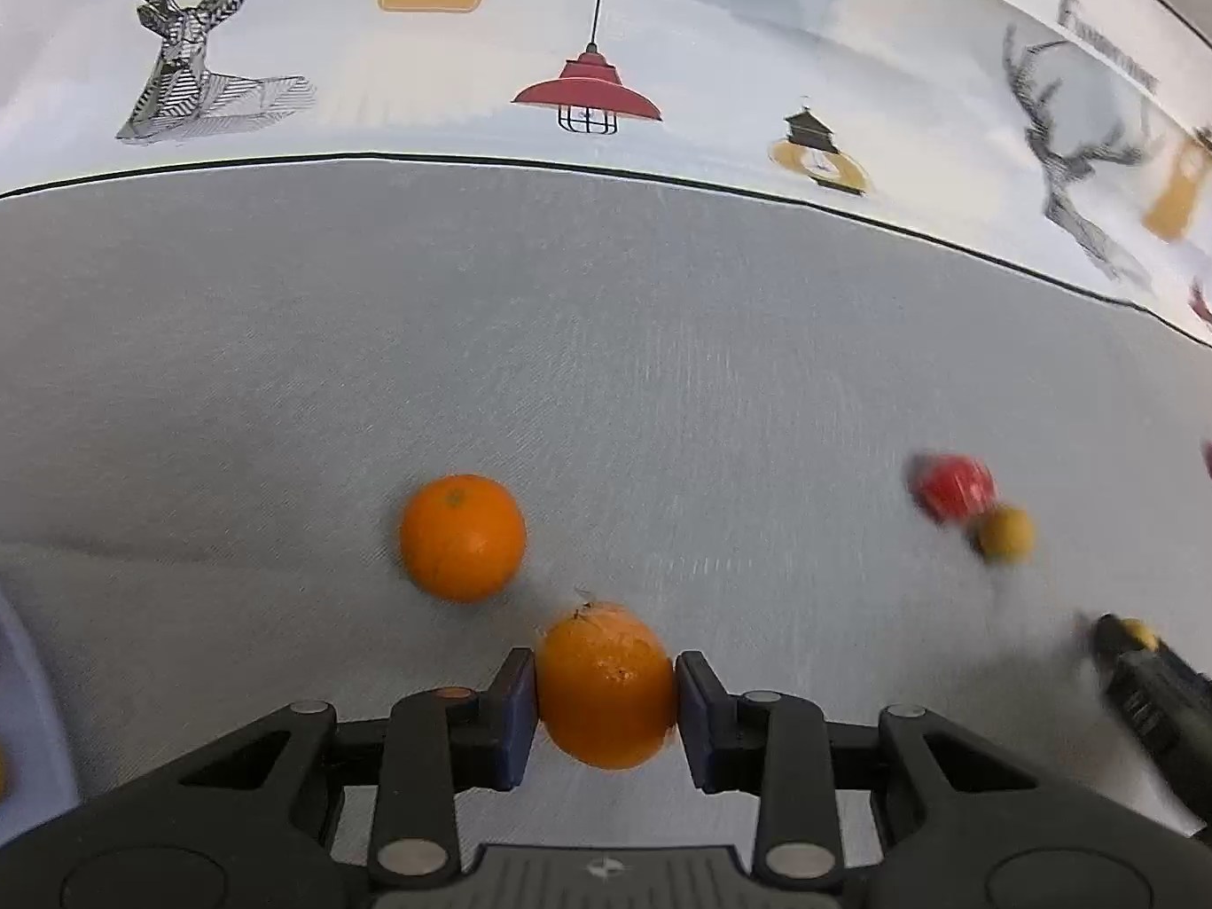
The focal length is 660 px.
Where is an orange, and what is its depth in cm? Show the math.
Location: (464, 532)
Edge pixels: (462, 474), (462, 601)
Apparent size = 601 - 474 = 127 px
Real size ≈ 3.8 cm
Distance = focal length × real size / apparent size = 660 × 3.8 / 127 = 19.7 cm
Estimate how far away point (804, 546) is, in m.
0.232
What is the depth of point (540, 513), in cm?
21.7
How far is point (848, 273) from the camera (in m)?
0.301
